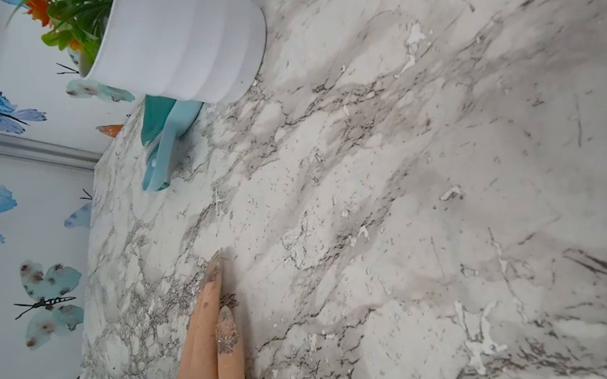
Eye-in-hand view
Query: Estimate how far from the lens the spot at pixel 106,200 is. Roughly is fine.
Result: It's roughly 72 centimetres from the lens.
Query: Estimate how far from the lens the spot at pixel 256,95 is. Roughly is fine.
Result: It's roughly 34 centimetres from the lens.
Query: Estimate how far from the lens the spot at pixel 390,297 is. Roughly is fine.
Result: It's roughly 20 centimetres from the lens.
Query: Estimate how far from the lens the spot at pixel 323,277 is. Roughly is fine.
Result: It's roughly 24 centimetres from the lens.
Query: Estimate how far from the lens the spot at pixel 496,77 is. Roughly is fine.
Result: It's roughly 17 centimetres from the lens.
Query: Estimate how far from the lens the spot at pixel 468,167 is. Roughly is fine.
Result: It's roughly 17 centimetres from the lens.
